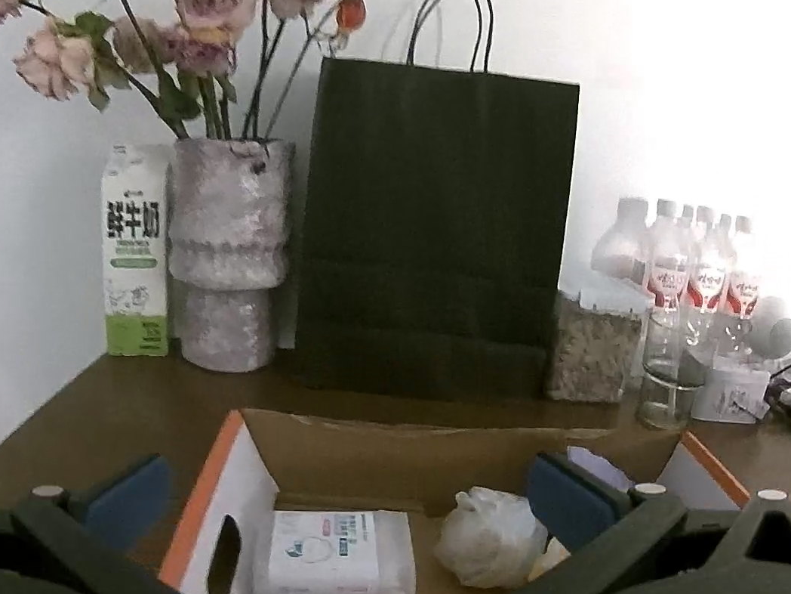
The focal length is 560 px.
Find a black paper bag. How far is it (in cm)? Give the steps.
Location: (434, 235)
Edges: (309, 176), (567, 203)
Span in the image = √((567 − 309)² + (203 − 176)²) = 259 px
True span ≈ 24.7 cm
Distance = focal length × true span ÷ span in the image = 560 × 24.7 ÷ 259 = 53.4 cm
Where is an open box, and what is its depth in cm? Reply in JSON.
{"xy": [279, 477], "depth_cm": 37.8}
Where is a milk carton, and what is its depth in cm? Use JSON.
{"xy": [137, 258], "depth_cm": 57.6}
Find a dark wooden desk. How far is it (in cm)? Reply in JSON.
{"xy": [68, 416], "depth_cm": 46.5}
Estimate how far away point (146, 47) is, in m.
0.488
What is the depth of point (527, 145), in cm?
49.3
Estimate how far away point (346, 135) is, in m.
0.514
